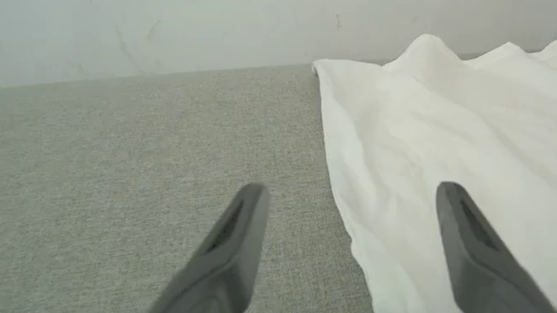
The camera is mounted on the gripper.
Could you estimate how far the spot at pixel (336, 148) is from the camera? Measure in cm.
24
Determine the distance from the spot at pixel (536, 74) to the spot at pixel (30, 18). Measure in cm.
54
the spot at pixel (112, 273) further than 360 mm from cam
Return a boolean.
false
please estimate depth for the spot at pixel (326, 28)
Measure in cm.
54
